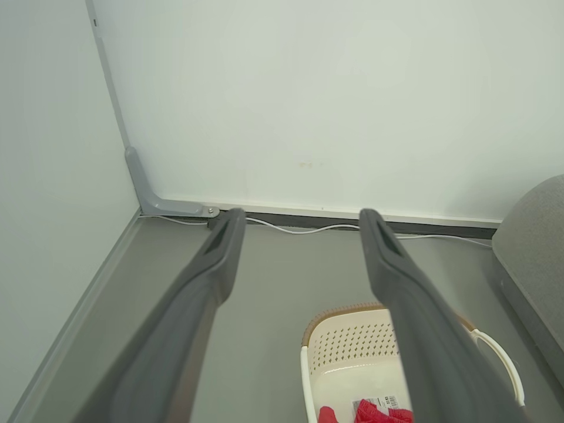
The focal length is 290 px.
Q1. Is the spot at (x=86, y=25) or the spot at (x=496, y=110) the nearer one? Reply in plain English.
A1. In the depth comparison of the spot at (x=86, y=25) and the spot at (x=496, y=110), the closer one is the spot at (x=86, y=25).

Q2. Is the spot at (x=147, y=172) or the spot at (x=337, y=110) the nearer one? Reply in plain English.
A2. In the depth comparison of the spot at (x=147, y=172) and the spot at (x=337, y=110), the closer one is the spot at (x=337, y=110).

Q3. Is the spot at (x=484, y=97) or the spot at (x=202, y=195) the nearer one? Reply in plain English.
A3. In the depth comparison of the spot at (x=484, y=97) and the spot at (x=202, y=195), the closer one is the spot at (x=484, y=97).

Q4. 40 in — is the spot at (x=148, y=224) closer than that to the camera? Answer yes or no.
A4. Yes

